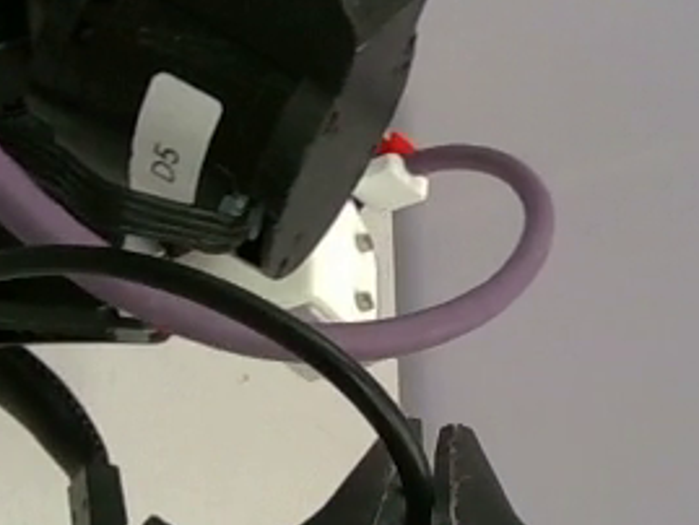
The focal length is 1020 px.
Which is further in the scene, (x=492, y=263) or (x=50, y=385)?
(x=492, y=263)

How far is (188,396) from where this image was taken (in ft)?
2.13

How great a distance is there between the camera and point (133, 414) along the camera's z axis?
24.24 inches

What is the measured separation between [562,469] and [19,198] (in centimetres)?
61.7

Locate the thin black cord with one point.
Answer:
(276, 333)

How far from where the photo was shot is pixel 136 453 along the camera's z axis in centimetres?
61.0

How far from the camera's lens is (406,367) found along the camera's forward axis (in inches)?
32.95

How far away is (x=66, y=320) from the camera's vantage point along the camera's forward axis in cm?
27.3

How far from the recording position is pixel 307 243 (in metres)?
0.21

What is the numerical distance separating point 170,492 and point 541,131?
1.298 ft

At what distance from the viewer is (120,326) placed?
0.28m

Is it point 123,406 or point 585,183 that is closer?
point 123,406

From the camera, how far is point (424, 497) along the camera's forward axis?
0.11m

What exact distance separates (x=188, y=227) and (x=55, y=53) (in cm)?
3.8

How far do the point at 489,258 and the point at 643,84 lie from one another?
0.18 meters

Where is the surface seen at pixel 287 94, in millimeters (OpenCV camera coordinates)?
(-10, -28, 179)

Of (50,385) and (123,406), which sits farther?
(123,406)

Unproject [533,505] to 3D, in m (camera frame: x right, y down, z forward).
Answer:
(0.136, 0.179, 0.732)
